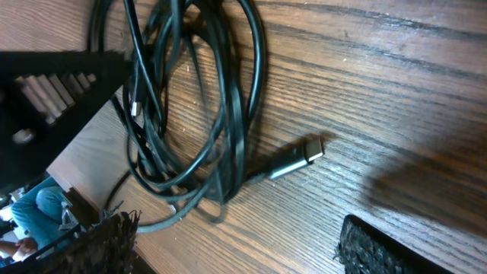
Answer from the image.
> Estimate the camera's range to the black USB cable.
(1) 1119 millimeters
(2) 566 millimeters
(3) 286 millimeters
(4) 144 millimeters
(4)
